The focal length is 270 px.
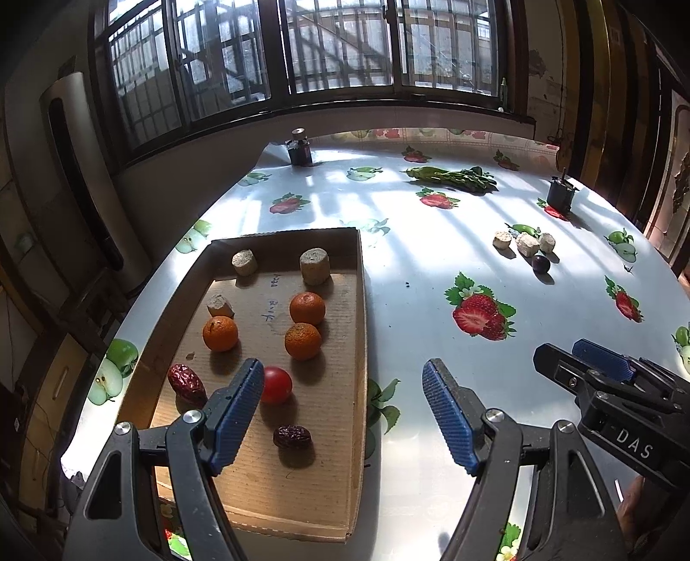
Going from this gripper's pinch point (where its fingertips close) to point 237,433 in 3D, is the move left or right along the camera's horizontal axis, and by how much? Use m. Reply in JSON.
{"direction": "left", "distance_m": 0.037}

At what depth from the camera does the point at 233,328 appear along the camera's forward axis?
23.0 centimetres

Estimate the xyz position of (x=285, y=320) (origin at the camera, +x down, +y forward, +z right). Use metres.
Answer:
(0.029, 0.255, -0.058)

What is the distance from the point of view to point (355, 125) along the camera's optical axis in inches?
43.95

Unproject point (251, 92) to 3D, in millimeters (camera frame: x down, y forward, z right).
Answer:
(-1108, 1110, -519)

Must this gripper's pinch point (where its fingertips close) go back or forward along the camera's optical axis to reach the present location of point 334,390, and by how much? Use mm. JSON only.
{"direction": "forward", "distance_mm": 70}

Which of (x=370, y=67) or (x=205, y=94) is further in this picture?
(x=205, y=94)

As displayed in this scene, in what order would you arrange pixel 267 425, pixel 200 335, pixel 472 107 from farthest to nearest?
pixel 472 107
pixel 200 335
pixel 267 425

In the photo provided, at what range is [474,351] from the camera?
0.214 m

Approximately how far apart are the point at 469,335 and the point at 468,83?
4.831 feet

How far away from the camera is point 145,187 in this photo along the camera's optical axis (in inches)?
51.52

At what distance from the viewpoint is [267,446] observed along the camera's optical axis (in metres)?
0.168

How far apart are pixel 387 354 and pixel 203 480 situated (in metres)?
0.191

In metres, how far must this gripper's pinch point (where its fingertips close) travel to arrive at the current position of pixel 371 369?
0.093

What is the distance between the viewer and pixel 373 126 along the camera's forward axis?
1112 mm

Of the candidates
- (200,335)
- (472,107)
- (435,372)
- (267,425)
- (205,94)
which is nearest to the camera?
(435,372)

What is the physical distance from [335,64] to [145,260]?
180.6cm

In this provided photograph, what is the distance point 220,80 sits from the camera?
1036 mm

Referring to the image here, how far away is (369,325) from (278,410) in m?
0.113

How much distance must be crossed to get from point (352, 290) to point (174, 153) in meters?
1.587

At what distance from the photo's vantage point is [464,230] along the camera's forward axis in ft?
1.142

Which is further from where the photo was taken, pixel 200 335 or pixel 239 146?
pixel 239 146

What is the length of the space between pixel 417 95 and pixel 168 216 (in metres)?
1.692

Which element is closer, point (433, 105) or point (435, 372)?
point (435, 372)

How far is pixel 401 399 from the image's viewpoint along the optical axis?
0.628ft

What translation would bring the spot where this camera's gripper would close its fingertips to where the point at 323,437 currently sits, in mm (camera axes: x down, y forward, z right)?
(73, 42, -15)

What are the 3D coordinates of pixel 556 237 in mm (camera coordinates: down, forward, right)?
(-89, 328, 351)
